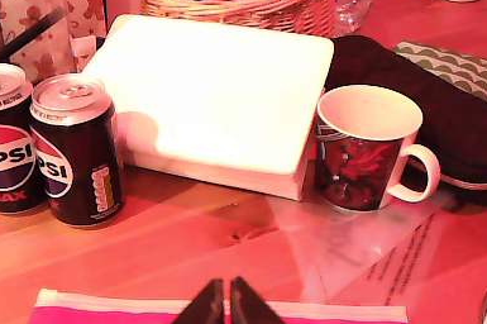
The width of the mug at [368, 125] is 8.1 cm.
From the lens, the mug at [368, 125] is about 47.1 cm away.
